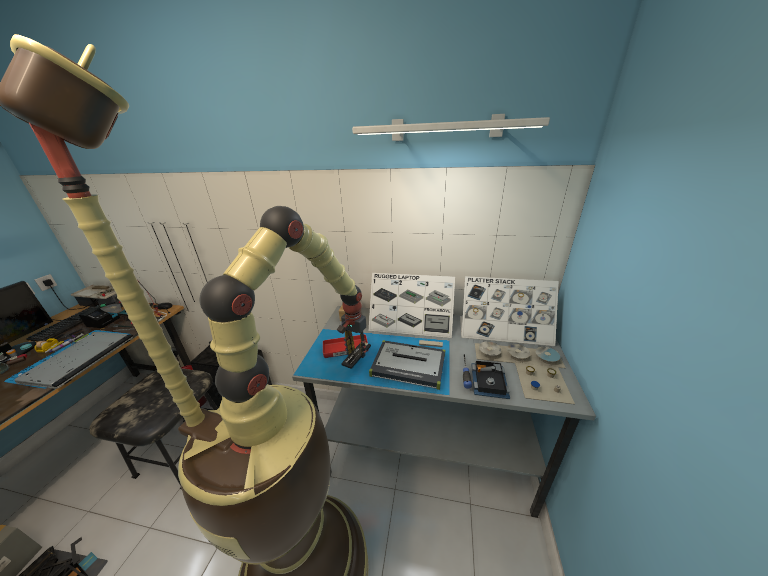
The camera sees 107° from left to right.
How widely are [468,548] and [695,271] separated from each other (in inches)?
58.17

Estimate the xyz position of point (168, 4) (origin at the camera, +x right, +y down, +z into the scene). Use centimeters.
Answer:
(-88.7, -116.7, 117.9)

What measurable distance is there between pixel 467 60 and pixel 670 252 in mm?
936

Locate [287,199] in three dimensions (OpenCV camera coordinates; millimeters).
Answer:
(-495, -454, 1470)

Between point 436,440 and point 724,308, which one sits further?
point 436,440

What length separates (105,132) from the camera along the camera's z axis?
1.693ft

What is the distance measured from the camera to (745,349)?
0.548 meters

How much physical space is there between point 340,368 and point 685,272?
1.144 metres

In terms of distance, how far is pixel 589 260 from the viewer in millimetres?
1145

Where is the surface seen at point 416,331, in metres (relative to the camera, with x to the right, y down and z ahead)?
(0.163, 0.218, 1.437)

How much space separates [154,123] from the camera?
1427mm

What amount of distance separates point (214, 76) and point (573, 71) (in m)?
1.464

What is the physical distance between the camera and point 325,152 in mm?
1332

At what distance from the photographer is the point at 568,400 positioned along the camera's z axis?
3.476 ft

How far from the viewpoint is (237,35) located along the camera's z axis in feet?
3.881

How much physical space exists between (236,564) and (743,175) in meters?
2.197

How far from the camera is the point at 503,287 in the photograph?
1.376m

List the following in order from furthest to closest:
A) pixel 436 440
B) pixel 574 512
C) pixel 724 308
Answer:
pixel 436 440, pixel 574 512, pixel 724 308

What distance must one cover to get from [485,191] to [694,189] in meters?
0.682

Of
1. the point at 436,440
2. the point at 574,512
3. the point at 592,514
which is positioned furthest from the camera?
the point at 436,440

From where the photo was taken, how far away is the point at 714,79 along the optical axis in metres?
0.648

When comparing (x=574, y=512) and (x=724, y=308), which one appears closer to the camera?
(x=724, y=308)

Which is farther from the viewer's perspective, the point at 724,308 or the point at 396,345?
the point at 396,345
